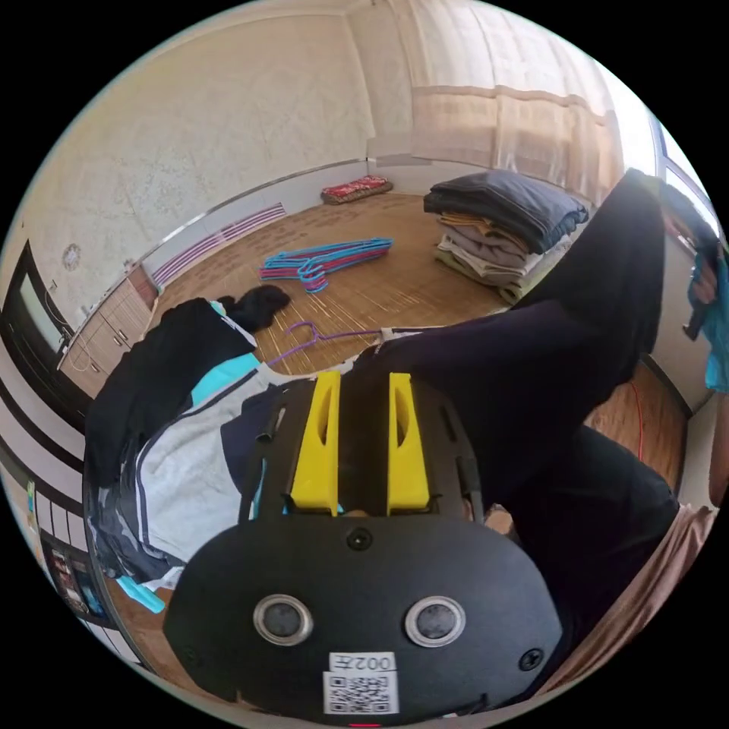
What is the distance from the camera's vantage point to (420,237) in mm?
740

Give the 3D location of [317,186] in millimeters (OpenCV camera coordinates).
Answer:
(-477, -1717, 1539)

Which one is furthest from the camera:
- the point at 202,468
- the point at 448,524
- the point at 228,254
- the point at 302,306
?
the point at 228,254

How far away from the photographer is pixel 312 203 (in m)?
1.618

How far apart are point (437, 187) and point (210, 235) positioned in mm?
1861

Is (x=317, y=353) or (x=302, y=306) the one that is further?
(x=302, y=306)

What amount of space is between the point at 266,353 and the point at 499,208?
1.960 feet

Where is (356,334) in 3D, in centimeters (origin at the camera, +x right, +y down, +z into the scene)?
(-2.3, -7.1, 42.8)

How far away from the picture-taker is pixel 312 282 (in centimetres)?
54.4

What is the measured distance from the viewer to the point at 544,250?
0.970 ft

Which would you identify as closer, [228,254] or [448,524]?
[448,524]

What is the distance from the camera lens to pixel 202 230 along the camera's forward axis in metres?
1.231

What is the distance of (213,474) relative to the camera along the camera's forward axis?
203mm

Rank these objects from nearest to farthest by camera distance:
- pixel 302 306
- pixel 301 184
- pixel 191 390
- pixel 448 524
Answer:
pixel 448 524, pixel 191 390, pixel 302 306, pixel 301 184

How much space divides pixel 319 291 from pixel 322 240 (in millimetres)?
506

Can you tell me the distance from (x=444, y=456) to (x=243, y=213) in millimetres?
2170

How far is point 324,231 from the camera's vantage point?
3.242ft

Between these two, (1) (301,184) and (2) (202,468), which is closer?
(2) (202,468)

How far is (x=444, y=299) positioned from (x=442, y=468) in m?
0.470

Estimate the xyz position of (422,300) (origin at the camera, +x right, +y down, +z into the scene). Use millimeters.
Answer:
(127, -161, 472)

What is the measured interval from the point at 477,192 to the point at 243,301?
66.4 cm

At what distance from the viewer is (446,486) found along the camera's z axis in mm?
62

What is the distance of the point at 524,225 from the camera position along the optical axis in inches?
11.63
